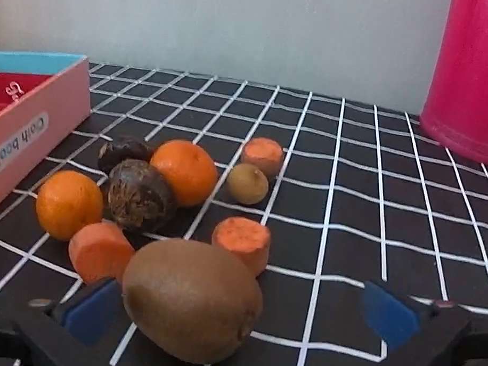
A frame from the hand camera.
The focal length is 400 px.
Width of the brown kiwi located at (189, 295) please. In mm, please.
approx. 56 mm
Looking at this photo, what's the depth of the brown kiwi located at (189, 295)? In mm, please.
approx. 143 mm
